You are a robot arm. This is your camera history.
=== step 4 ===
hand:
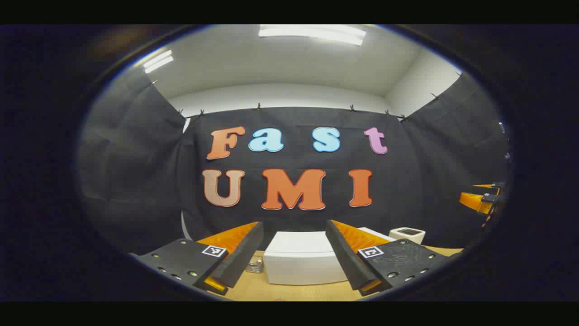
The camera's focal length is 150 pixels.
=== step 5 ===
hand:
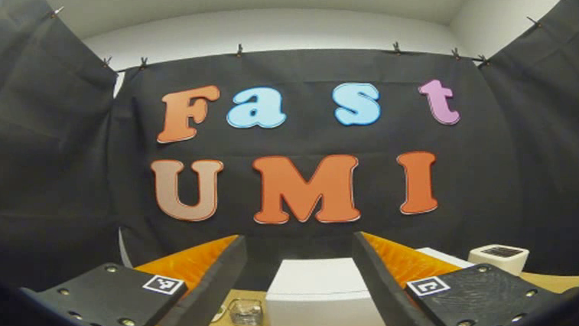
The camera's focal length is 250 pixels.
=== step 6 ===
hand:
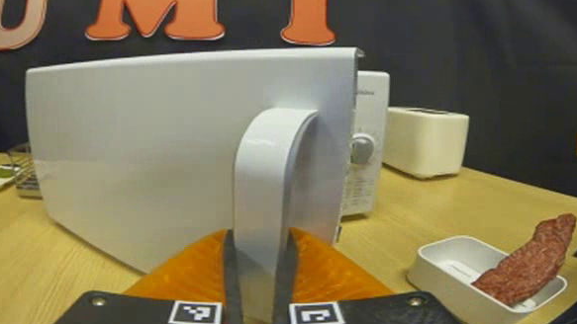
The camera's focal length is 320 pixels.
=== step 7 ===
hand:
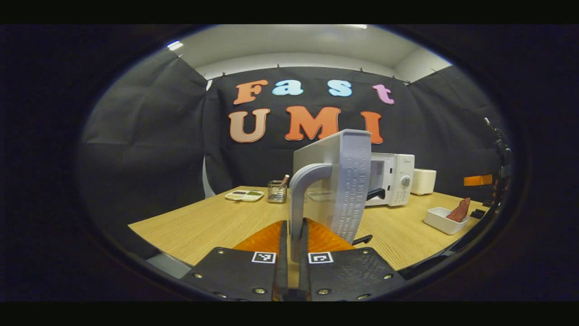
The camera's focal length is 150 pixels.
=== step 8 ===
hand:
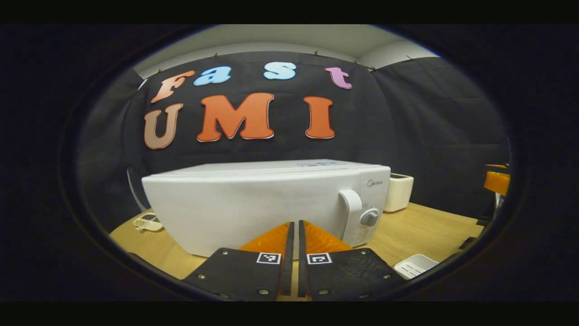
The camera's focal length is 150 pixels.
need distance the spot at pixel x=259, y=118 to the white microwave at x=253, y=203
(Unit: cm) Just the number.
60.6
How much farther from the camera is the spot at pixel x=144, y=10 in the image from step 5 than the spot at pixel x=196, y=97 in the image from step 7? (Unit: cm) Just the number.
79.1
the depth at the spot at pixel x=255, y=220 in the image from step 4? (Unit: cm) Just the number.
81.1
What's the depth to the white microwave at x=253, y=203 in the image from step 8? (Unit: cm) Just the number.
17.3
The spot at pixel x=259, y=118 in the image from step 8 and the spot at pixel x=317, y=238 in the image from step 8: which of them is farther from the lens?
spot at pixel x=259, y=118 in the image from step 8
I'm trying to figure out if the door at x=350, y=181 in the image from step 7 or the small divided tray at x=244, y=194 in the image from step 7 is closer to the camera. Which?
door
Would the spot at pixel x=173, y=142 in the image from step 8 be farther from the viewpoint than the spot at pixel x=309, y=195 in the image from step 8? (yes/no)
Yes
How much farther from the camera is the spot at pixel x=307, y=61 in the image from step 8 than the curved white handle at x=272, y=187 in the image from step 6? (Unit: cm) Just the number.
68.7
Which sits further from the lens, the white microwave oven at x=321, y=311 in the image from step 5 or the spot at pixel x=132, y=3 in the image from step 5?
spot at pixel x=132, y=3 in the image from step 5
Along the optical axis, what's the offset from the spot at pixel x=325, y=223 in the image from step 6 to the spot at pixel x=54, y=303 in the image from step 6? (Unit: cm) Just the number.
3.8
